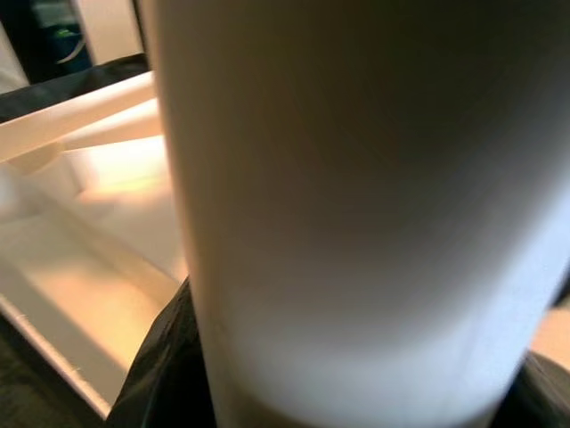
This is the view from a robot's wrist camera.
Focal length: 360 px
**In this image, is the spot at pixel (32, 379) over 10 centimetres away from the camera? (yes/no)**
yes

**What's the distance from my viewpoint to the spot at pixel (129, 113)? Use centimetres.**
Its depth is about 32.4 centimetres.

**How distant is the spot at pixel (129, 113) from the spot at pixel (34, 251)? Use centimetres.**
roughly 16.4 centimetres

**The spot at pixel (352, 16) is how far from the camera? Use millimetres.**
Somewhere near 40 millimetres.

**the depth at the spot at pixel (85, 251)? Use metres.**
It's 0.205 metres away.

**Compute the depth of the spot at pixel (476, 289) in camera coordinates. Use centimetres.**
It's roughly 5.1 centimetres from the lens.

